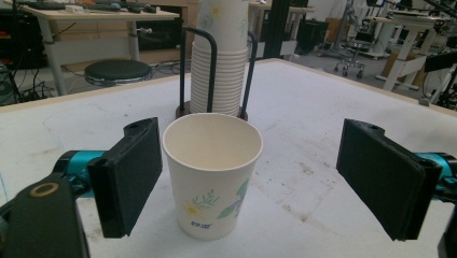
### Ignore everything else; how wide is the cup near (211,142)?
about 59 millimetres

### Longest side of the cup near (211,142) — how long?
about 97 millimetres

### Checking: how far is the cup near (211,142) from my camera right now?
about 197 millimetres

